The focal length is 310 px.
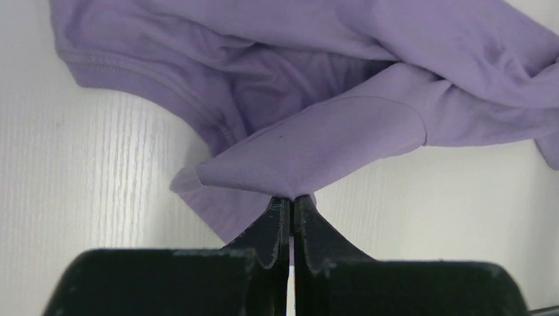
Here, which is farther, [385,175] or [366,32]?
[385,175]

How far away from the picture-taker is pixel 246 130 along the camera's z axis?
0.275 metres

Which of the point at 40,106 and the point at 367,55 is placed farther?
the point at 367,55

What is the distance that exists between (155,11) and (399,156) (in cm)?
26.9

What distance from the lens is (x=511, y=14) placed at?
1.124 ft

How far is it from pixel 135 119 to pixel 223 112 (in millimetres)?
70

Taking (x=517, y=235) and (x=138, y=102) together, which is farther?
(x=517, y=235)

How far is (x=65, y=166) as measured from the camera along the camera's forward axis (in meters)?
0.244

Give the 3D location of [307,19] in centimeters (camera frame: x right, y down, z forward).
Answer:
(2.4, -11.8, 26.3)

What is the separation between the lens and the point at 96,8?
0.231 metres

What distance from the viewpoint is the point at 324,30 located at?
268mm

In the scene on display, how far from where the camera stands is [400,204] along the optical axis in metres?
0.346

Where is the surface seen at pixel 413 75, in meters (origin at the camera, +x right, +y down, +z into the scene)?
(0.129, -0.080, 0.293)

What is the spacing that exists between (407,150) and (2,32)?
1.150ft

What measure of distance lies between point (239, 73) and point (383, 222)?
22.2 centimetres

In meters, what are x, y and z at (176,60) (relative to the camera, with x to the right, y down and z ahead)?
(-0.083, -0.078, 0.253)

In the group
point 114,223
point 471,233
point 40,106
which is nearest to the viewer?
point 40,106

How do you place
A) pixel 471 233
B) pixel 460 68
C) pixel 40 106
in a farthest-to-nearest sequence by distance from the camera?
1. pixel 471 233
2. pixel 460 68
3. pixel 40 106

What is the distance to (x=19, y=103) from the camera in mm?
231

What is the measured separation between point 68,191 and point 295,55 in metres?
0.216

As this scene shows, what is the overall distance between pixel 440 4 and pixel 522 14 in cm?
13.3

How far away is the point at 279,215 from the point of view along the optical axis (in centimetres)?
10.4

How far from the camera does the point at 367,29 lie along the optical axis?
271 millimetres
